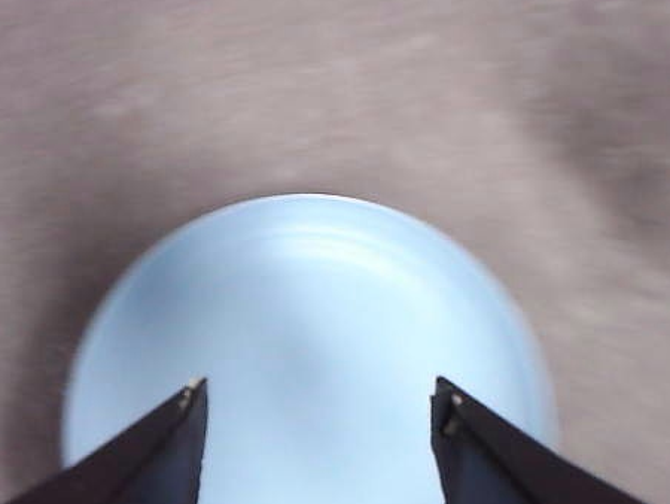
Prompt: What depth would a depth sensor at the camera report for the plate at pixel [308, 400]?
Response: Around 29.6 cm.

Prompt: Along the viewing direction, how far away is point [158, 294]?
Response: Around 29.5 cm.

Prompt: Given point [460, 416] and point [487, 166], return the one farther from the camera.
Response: Point [487, 166].

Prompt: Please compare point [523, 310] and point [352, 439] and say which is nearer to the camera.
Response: Point [352, 439].

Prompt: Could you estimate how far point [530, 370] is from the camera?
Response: Around 30.7 cm.

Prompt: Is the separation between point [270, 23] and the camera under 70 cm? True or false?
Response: True.

